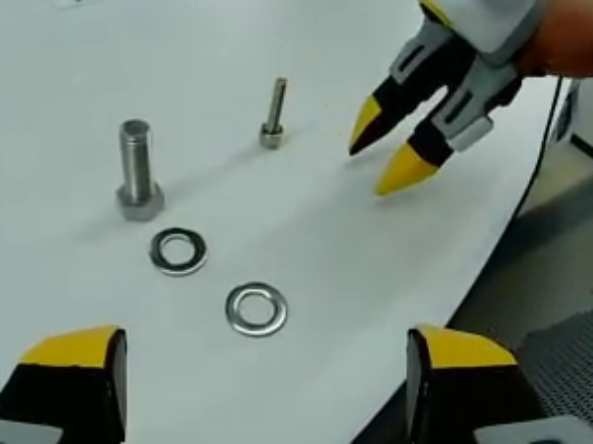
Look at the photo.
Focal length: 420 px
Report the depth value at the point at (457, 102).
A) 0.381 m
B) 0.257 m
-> B
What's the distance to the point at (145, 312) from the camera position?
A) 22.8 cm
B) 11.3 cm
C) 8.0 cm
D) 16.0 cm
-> A
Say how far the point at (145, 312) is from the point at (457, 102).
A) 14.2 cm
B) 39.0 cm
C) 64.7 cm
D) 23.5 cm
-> D
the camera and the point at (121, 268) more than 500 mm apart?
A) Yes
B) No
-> B
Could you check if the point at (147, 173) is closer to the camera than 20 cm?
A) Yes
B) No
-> B
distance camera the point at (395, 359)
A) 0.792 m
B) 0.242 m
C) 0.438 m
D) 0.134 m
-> B
